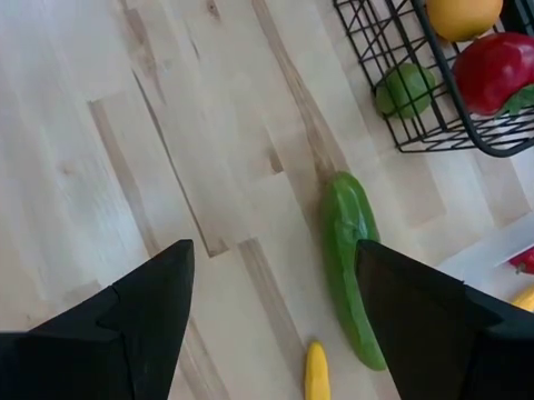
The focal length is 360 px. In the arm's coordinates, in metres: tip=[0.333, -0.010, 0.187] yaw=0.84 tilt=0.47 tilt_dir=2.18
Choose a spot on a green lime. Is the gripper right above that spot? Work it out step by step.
Green lime: at (398, 89)
Going straight down, the gripper lands at: (234, 242)
Offset right in the picture ≈ 0.132 m
Offset up in the picture ≈ 0.125 m
Picture right, in the arm's axes = (cos(yaw), sin(yaw)) = (cos(0.84), sin(0.84)) = (0.667, 0.745)
Picture up, in the arm's axes = (-sin(yaw), cos(yaw)) = (-0.745, 0.667)
Move = offset right * picture right + offset up * picture up = 0.132 * (0.667, 0.745) + 0.125 * (-0.745, 0.667) = (-0.005, 0.182) m
Goal = tip + move = (0.333, -0.010) + (-0.005, 0.182) = (0.328, 0.172) m
Length of the move = sqrt((-0.005)^2 + 0.182^2) = 0.182 m
Lined up (within 0.02 m)? 0.182 >= 0.02, so no
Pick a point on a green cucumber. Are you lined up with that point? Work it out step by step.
Green cucumber: at (346, 212)
Going straight down, the gripper lands at: (234, 242)
Offset right in the picture ≈ 0.088 m
Offset up in the picture ≈ 0.024 m
Picture right, in the arm's axes = (cos(yaw), sin(yaw)) = (cos(0.84), sin(0.84)) = (0.667, 0.745)
Picture up, in the arm's axes = (-sin(yaw), cos(yaw)) = (-0.745, 0.667)
Move = offset right * picture right + offset up * picture up = 0.088 * (0.667, 0.745) + 0.024 * (-0.745, 0.667) = (0.041, 0.082) m
Goal = tip + move = (0.333, -0.010) + (0.041, 0.082) = (0.374, 0.072) m
Length of the move = sqrt(0.041^2 + 0.082^2) = 0.092 m
Lined up (within 0.02 m)? 0.092 >= 0.02, so no
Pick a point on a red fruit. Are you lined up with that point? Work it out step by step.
Red fruit: at (502, 65)
Going straight down, the gripper lands at: (234, 242)
Offset right in the picture ≈ 0.212 m
Offset up in the picture ≈ 0.141 m
Picture right, in the arm's axes = (cos(yaw), sin(yaw)) = (cos(0.84), sin(0.84)) = (0.667, 0.745)
Picture up, in the arm's axes = (-sin(yaw), cos(yaw)) = (-0.745, 0.667)
Move = offset right * picture right + offset up * picture up = 0.212 * (0.667, 0.745) + 0.141 * (-0.745, 0.667) = (0.036, 0.252) m
Goal = tip + move = (0.333, -0.010) + (0.036, 0.252) = (0.369, 0.242) m
Length of the move = sqrt(0.036^2 + 0.252^2) = 0.255 m
Lined up (within 0.02 m)? 0.255 >= 0.02, so no
